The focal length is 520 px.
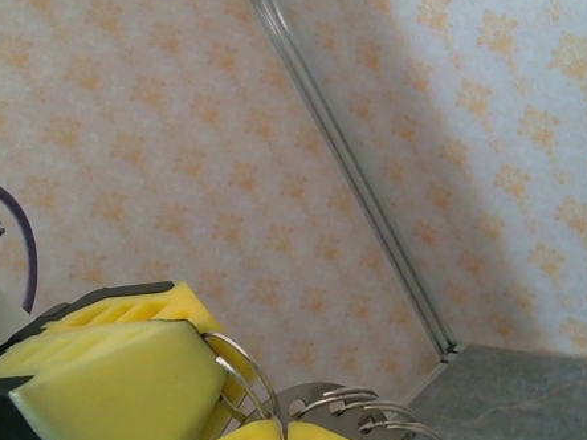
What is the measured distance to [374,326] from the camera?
0.948 m

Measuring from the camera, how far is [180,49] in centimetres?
83.8

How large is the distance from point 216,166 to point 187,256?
154mm

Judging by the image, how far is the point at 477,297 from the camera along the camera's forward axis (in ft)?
2.883

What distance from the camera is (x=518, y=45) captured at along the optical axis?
23.82 inches

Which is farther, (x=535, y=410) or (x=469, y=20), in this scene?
(x=535, y=410)

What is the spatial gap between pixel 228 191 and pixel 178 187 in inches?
3.26

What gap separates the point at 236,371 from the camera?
4.08 inches

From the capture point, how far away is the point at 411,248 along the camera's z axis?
95.7cm

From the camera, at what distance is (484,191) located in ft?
2.472

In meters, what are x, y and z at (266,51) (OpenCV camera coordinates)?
(-0.046, -0.287, 0.904)

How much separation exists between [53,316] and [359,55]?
2.436 feet

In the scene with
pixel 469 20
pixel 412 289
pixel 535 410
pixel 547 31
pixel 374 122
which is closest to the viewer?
pixel 547 31

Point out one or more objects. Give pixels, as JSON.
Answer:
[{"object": "keyring", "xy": [370, 411]}]

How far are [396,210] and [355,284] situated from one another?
153mm

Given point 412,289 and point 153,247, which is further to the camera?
point 412,289

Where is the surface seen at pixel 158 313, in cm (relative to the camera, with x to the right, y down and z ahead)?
(-3.2, 2.2, 12.1)

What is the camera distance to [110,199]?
76.7cm
